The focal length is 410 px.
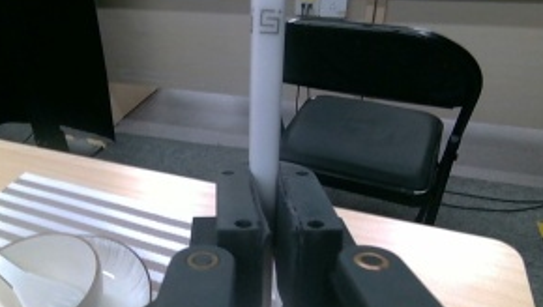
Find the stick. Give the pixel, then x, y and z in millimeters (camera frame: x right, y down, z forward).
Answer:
[266, 58], at (-1, -20, 90)

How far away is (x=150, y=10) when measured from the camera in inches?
63.15

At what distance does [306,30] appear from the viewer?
2.659 feet

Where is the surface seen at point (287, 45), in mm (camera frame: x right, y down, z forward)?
(30, -222, 858)

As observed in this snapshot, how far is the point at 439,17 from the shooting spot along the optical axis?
1359 mm

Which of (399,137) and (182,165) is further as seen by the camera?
(182,165)

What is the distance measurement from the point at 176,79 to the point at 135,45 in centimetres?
22.6

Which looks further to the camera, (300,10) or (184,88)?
(184,88)

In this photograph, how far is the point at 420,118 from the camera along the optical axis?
1155 millimetres

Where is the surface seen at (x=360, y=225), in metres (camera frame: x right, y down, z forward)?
(0.100, 0.083, 0.479)

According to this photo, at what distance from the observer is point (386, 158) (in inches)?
39.25

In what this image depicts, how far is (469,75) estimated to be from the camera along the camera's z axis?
2.468ft

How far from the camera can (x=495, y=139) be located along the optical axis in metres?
1.718

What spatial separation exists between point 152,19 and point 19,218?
1.314 m

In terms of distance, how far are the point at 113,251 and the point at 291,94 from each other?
4.376 ft

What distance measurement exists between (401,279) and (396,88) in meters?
0.824

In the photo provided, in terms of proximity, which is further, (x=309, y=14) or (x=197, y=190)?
(x=309, y=14)

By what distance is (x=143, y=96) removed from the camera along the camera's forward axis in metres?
2.241
